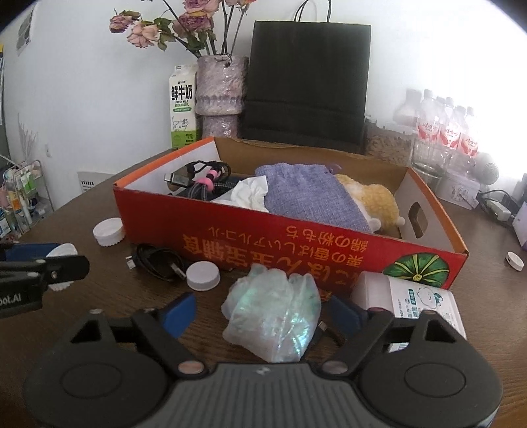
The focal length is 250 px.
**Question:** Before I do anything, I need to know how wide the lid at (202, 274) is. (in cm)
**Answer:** 2.9 centimeters

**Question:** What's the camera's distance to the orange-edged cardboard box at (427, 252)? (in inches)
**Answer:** 5.8 inches

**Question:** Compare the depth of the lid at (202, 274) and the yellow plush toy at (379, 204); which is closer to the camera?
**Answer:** the lid

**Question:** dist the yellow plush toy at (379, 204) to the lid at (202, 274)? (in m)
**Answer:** 0.207 meters

